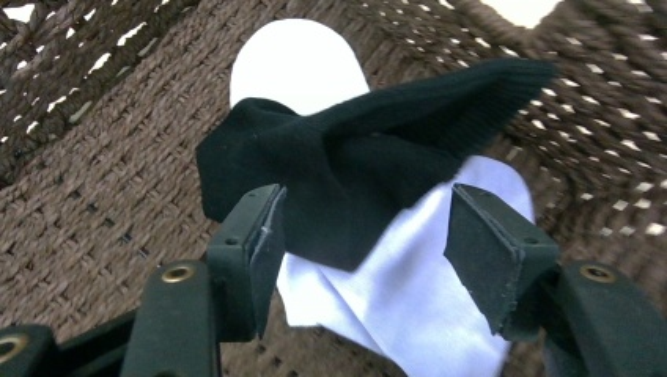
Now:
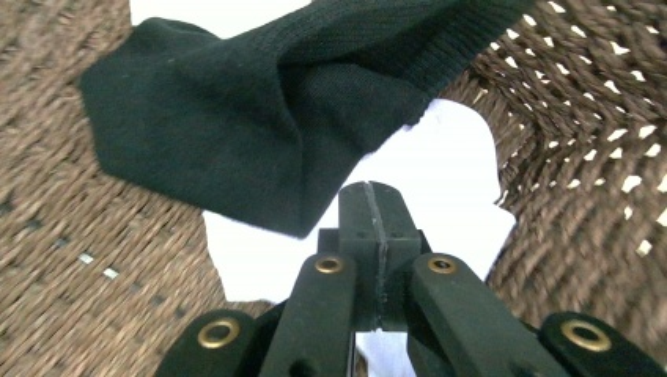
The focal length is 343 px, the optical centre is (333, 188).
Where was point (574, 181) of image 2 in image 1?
[606, 229]
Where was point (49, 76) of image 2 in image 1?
[168, 139]
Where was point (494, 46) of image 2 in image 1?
[522, 112]
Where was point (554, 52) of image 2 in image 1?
[573, 117]
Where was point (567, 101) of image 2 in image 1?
[592, 157]
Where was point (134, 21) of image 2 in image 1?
[232, 101]
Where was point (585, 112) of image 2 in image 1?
[612, 167]
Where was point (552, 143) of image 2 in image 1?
[585, 195]
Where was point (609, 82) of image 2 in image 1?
[626, 141]
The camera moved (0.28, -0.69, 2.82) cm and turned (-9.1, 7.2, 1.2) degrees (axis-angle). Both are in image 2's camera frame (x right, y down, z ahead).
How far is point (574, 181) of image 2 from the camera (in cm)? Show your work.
Same point in image 1: (606, 229)
Lens distortion: small
Without the rotation = (606, 229) rotated by (9.1, -7.2, -1.2) degrees = (541, 168)
Disparity in x = 541 - 574 = -33 px
Pixels from centre = 541 - 333 = 208 px
Depth = (focal length * move right - pixels from centre * move ahead) / disparity = (343 * 0.28 - 208 * 2.82) / (-33) = (96.04 - 586.56) / (-33) = -490.52 / (-33) = 14.9 cm
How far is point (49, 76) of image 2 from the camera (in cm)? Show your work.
Same point in image 1: (168, 139)
Lens distortion: small
Without the rotation = (168, 139) rotated by (9.1, -7.2, -1.2) degrees = (102, 80)
Disparity in x = 102 - 49 = 53 px
Pixels from centre = 102 - 333 = -231 px
Depth = (focal length * move right - pixels from centre * move ahead) / disparity = (343 * 0.28 - (-231) * 2.82) / 53 = (96.04 - (-651.42)) / 53 = 747.46 / 53 = 14.1 cm
